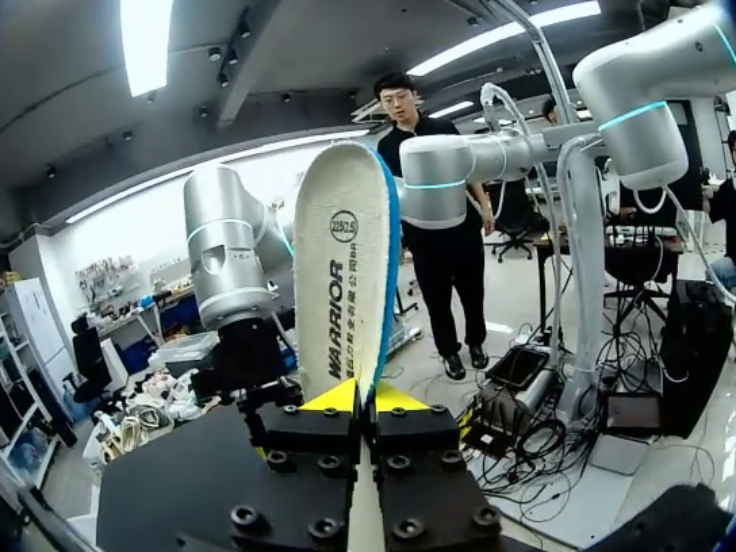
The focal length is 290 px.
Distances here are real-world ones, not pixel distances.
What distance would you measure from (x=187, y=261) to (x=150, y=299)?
0.965 meters

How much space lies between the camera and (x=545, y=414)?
94.9 centimetres

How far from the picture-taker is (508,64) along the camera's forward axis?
353.6cm

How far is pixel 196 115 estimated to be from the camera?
349.2 centimetres

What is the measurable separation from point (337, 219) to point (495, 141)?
64.7cm

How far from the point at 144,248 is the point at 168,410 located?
13.127 ft

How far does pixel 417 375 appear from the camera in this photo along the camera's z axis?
1784mm

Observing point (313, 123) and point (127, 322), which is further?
point (313, 123)

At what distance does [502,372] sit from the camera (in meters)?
1.048

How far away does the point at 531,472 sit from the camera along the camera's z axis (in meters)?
0.757

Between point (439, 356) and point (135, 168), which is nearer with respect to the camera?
point (439, 356)

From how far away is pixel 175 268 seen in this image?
3.948 m

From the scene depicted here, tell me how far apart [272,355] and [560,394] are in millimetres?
1239

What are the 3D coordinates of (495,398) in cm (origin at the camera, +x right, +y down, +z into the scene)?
(52.0, 49.6, 100.3)

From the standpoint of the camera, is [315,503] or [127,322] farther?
[127,322]

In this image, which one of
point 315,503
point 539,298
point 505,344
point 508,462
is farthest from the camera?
point 539,298

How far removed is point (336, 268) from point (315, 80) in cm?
520.6

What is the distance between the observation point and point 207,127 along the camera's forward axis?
365.1cm

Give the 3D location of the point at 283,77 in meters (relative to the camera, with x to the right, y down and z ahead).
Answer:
(-1.325, -3.132, 3.578)

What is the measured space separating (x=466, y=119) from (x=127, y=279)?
7.260 metres

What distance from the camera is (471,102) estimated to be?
4722 mm

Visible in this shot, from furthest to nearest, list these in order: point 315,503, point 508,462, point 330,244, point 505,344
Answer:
point 505,344 → point 508,462 → point 330,244 → point 315,503

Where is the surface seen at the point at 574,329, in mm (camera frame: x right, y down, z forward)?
(1441, 369, 1595)
